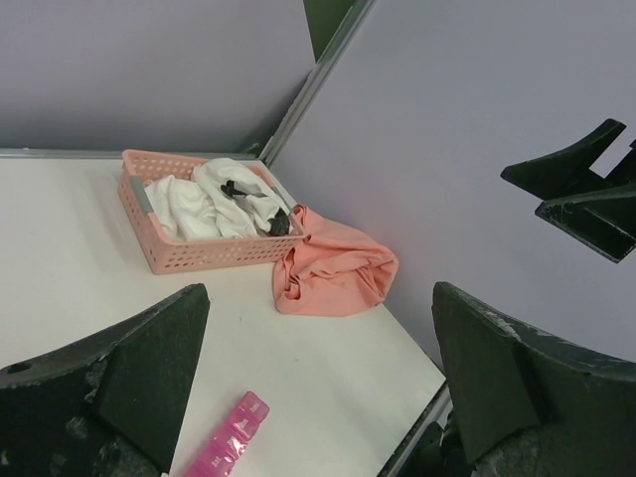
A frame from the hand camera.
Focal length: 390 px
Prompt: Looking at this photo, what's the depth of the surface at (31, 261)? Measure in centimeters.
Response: Roughly 49.7 cm.

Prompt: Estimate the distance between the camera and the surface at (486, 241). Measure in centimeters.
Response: Roughly 80.3 cm.

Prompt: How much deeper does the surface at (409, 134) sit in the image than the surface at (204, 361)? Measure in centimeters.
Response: Roughly 31.6 cm.

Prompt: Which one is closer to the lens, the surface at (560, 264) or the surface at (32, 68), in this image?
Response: The surface at (32, 68).

